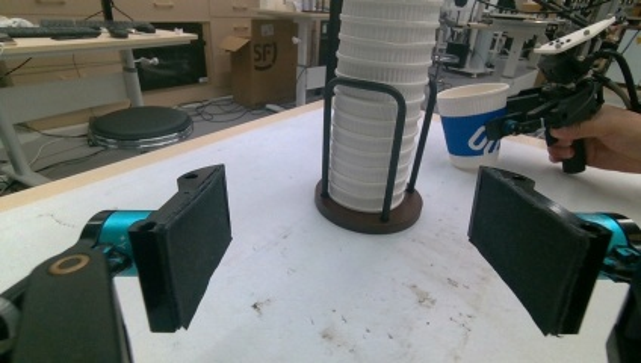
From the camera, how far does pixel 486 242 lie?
0.316 feet

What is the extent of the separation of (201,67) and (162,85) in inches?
14.13

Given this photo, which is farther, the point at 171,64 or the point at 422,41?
the point at 171,64

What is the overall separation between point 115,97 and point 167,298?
6.630 feet

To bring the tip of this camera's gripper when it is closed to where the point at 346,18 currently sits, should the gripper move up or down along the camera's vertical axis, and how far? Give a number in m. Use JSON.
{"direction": "up", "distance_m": 0.131}

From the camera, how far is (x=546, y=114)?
0.356 meters

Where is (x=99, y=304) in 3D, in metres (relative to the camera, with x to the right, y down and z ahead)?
(-0.034, 0.019, 0.051)

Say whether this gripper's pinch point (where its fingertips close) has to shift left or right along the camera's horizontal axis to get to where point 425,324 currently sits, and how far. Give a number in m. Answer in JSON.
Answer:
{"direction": "right", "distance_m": 0.059}

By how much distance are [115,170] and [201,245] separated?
354mm

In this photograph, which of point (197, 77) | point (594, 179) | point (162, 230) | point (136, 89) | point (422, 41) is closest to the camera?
point (162, 230)

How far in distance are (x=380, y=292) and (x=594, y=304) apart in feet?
0.512

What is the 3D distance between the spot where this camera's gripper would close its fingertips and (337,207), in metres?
0.194

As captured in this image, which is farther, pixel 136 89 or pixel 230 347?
pixel 136 89

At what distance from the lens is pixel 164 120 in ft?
3.678

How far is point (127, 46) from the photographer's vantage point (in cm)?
125.2

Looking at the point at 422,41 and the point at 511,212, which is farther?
the point at 422,41

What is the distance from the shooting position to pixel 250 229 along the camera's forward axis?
290 mm

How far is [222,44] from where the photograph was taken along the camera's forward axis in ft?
8.231

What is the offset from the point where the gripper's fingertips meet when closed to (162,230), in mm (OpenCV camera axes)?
(-41, 2, -48)

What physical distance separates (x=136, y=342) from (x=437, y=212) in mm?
272

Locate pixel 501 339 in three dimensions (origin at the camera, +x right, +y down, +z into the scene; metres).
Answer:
(0.115, 0.100, 0.207)

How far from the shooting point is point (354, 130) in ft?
0.894

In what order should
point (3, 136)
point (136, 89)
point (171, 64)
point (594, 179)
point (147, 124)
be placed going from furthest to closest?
point (171, 64) > point (136, 89) > point (3, 136) > point (147, 124) > point (594, 179)

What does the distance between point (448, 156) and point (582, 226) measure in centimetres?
41.4

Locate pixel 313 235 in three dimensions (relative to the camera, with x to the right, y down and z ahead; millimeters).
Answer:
(-6, 47, 288)

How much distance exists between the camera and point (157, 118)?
112.5 cm

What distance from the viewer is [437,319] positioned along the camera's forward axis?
0.217m
